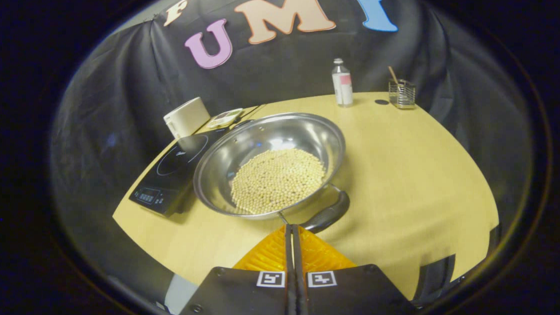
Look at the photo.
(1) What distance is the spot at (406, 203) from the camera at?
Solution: 7.1 inches
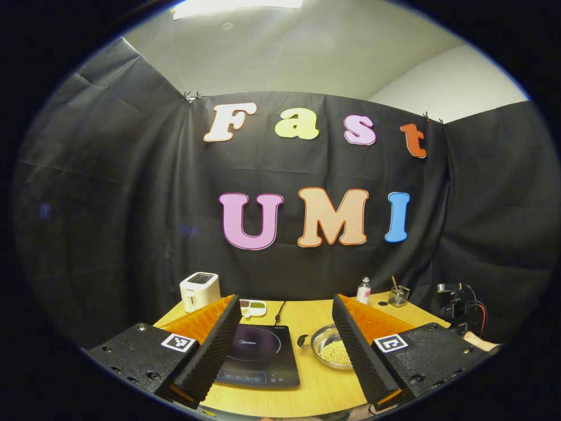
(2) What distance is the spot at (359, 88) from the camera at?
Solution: 63.7 inches
